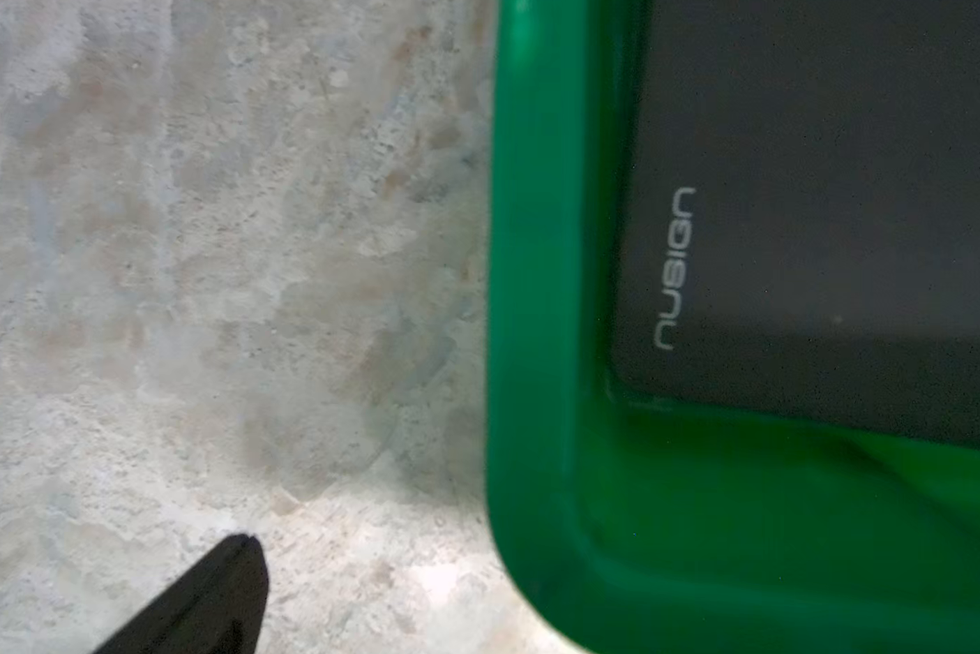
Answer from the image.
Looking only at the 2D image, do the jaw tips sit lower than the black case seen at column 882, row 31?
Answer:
yes
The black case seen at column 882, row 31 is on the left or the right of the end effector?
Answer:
right
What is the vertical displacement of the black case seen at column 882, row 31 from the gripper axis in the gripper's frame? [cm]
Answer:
up 8.9 cm
